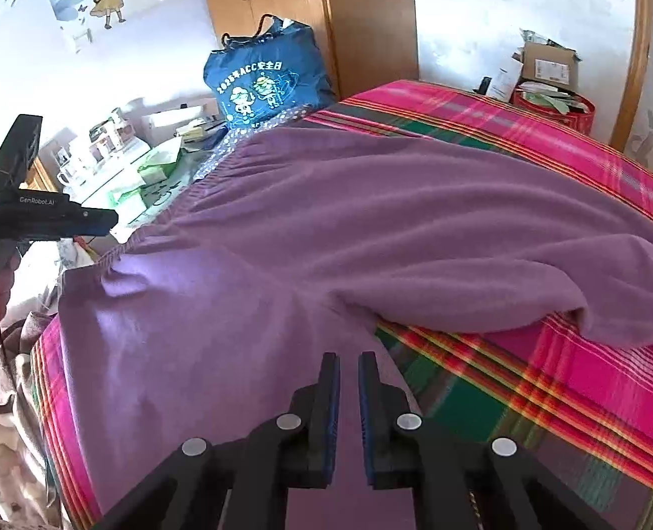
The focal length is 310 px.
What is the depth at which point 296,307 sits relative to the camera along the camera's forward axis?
18.6cm

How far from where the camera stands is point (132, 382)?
177 mm

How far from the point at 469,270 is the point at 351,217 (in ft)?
0.312

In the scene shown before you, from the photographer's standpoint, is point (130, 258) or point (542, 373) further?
point (130, 258)

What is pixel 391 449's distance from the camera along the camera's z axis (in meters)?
0.067

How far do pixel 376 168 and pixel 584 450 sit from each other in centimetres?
27.3

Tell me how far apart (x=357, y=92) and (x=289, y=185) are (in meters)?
1.021

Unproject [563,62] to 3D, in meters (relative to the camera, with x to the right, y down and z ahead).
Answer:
(0.802, -0.736, 0.651)

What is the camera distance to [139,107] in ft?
3.845

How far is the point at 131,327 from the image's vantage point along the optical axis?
20.8 cm

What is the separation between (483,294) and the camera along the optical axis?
16.6 centimetres

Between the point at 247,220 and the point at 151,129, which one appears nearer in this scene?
the point at 247,220

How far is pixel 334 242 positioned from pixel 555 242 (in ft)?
0.553

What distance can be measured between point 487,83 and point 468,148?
111.9 cm

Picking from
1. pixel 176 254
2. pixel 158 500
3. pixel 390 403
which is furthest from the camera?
pixel 176 254

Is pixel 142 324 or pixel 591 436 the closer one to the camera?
pixel 591 436

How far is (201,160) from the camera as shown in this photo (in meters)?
0.686

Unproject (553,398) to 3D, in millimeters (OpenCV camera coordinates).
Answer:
(134, 79, 133)

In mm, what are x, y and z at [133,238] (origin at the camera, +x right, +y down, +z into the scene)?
(-205, -30, 279)

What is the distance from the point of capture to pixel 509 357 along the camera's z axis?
157 millimetres

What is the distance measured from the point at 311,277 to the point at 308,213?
0.065m

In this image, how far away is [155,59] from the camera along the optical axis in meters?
1.088

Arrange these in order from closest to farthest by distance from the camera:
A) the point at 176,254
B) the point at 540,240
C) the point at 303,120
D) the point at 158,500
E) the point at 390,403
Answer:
the point at 158,500, the point at 390,403, the point at 540,240, the point at 176,254, the point at 303,120
